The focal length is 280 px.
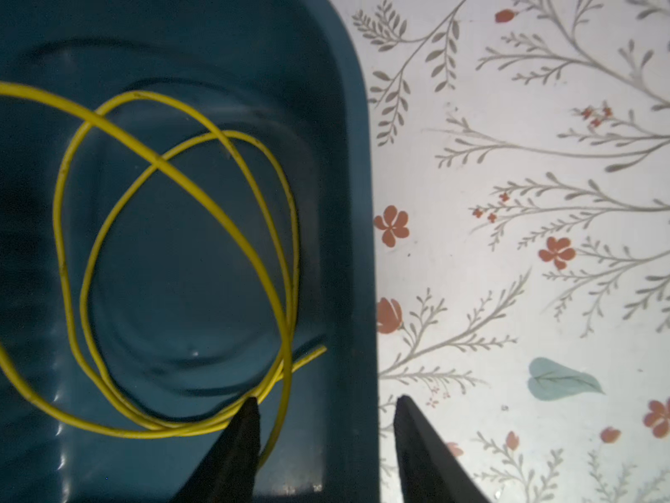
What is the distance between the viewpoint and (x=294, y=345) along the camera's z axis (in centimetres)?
13.3

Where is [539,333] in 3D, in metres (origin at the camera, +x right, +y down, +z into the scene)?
(0.092, 0.035, 0.131)

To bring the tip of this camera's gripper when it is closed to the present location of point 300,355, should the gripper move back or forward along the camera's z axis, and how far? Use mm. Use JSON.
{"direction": "forward", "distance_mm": 39}

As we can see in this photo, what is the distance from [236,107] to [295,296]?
0.278ft

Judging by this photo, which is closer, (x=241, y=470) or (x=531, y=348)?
(x=241, y=470)

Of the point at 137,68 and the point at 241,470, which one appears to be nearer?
the point at 241,470

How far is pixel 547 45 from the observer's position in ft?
0.426

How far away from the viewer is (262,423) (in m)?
0.136

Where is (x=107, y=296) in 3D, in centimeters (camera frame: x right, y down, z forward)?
(-11.3, 2.1, 13.6)

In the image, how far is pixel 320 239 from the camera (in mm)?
132

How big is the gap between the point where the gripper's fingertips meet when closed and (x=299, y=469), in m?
0.062

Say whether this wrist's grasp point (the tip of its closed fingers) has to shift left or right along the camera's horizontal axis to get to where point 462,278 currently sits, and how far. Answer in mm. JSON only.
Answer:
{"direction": "right", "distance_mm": 62}

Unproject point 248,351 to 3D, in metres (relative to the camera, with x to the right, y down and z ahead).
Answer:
(-0.042, 0.045, 0.134)

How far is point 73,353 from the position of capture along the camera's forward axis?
137 millimetres

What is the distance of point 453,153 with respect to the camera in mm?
132

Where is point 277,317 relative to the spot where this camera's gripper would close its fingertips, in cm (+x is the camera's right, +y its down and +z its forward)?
(-2.4, -2.2, 3.7)

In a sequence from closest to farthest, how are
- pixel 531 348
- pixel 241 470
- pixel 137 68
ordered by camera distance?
pixel 241 470, pixel 137 68, pixel 531 348

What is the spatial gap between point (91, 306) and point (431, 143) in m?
0.181

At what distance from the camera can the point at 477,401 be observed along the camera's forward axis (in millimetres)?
132

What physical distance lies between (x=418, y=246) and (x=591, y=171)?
0.268 ft

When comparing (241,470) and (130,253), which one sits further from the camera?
(130,253)

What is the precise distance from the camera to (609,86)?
0.423 feet

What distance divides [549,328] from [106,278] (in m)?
0.211

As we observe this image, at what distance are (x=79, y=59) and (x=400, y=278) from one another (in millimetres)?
153

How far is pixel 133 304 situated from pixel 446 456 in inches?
5.68

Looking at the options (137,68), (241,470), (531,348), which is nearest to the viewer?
(241,470)

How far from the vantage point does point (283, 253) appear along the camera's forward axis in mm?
132
